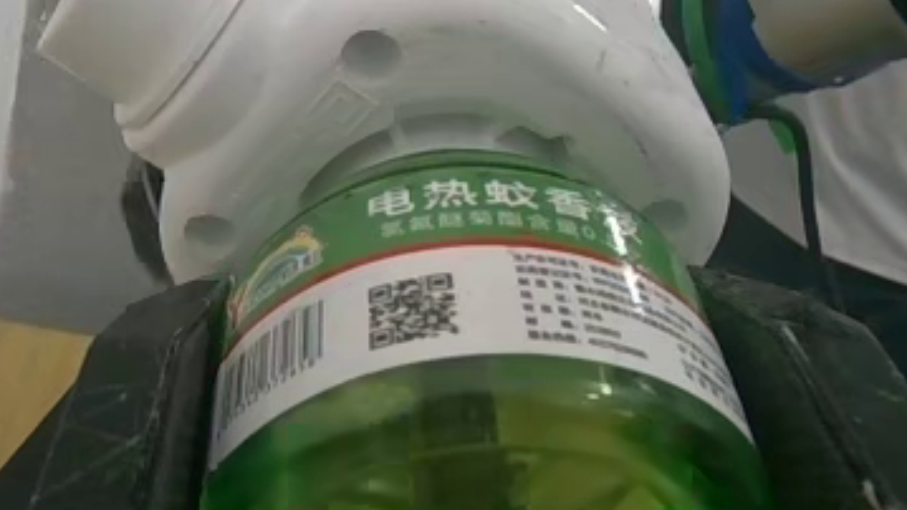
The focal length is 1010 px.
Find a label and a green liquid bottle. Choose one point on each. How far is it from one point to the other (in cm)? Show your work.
Label: at (433, 261), depth ≈ 7.3 cm
Green liquid bottle: at (488, 493), depth ≈ 6.8 cm
Difference in the image plane ≈ 1.6 cm
Depth difference = 7.3 - 6.8 = 0.5 cm
Total distance = √(difference in the image plane² + depth difference²) = √(1.6² + 0.5²) = 1.7 cm
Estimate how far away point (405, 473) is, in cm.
6.7
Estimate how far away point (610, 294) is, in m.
0.073
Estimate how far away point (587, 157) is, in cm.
10.0
